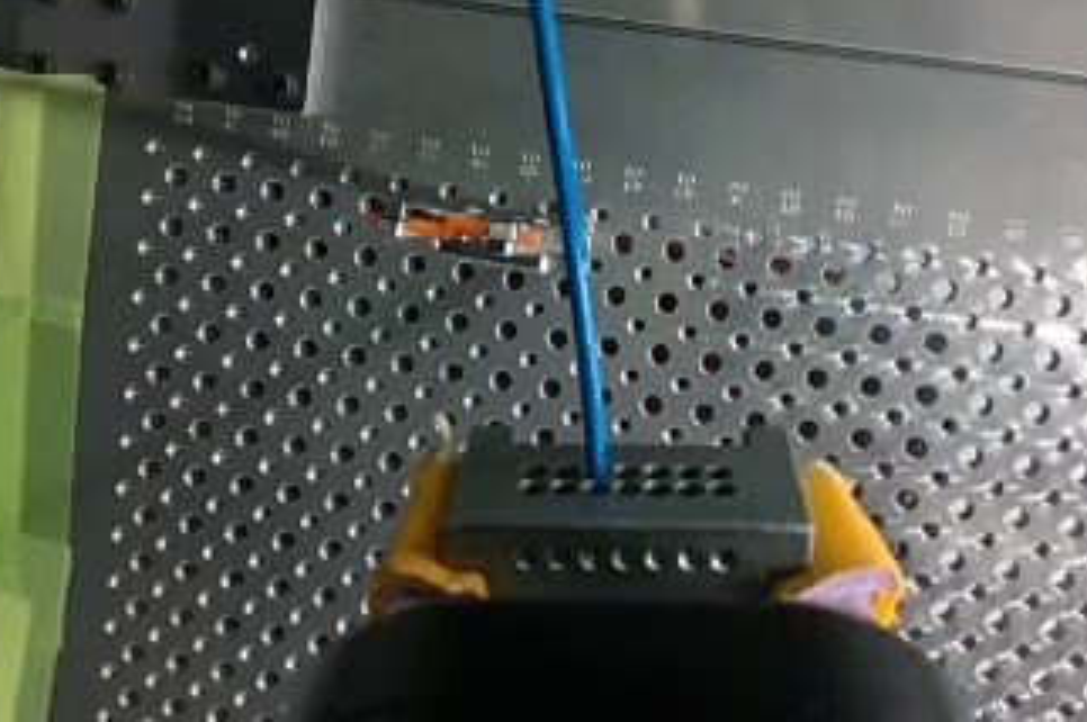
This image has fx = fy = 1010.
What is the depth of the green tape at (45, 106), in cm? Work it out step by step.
Actual size: about 24.4 cm
Opposite edges: (3, 658), (44, 79)
Apparent size = sqrt((44 - 3)^2 + (658 - 79)^2) = 580 px
Distance from the camera = focal length * actual size / apparent size = 1010 * 24.4 / 580 = 42.5 cm
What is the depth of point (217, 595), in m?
0.42
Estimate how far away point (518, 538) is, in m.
0.12
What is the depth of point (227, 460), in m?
0.41
